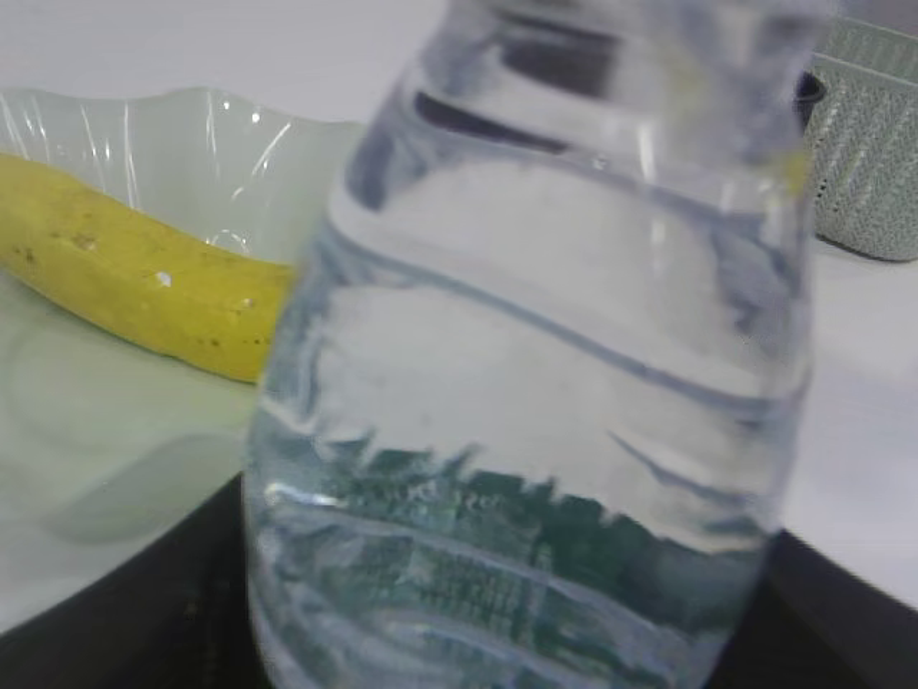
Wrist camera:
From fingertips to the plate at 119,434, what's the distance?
0.139 m.

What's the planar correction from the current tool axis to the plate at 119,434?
0.104 m to the left, 0.035 m down.

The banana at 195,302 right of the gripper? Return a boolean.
False

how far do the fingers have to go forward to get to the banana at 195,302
0.114 m.

